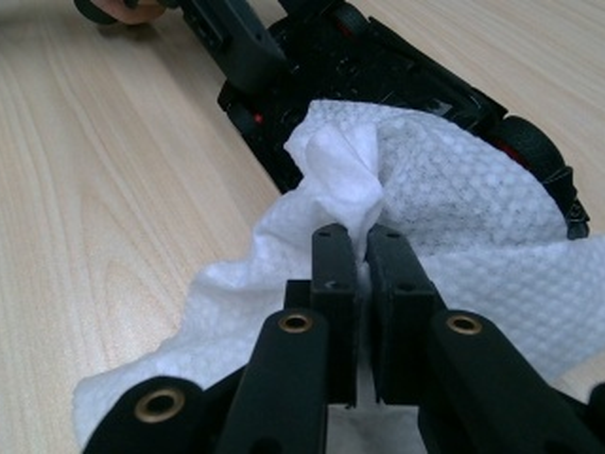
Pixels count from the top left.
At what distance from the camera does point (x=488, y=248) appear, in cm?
Roughly 9.3 centimeters from the viewpoint.
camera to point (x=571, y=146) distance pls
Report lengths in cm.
Its depth is about 17.7 centimeters.
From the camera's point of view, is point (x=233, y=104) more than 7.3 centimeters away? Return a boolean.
true
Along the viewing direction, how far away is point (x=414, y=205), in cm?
Looks like 9.5 centimeters.
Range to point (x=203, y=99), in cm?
That's 20.9 centimeters.
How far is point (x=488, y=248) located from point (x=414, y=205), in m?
I get 0.019 meters.
